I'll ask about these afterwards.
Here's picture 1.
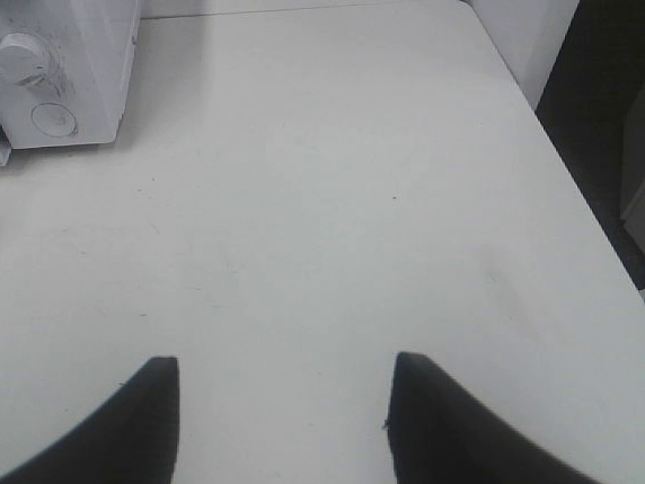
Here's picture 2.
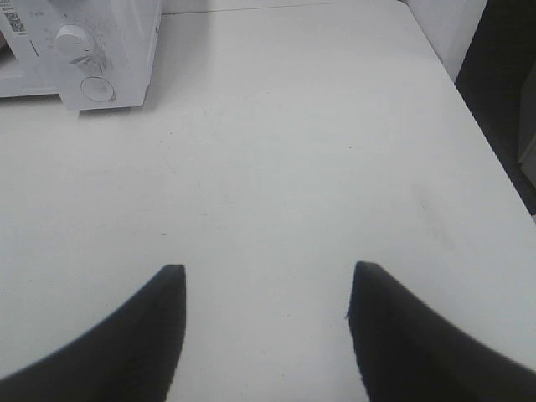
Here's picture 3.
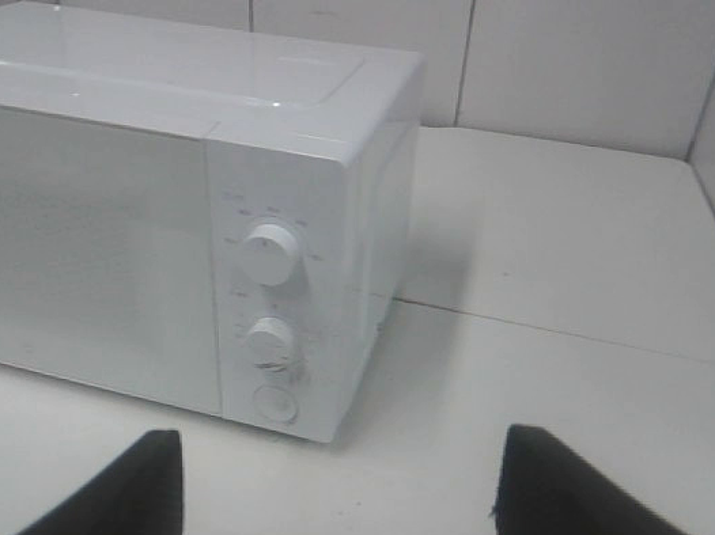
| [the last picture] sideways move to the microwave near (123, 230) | left 0.15 m |
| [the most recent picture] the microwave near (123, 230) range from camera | 0.48 m |
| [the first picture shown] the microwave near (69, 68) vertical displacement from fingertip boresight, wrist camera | up 0.05 m |
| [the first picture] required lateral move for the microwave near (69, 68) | left |
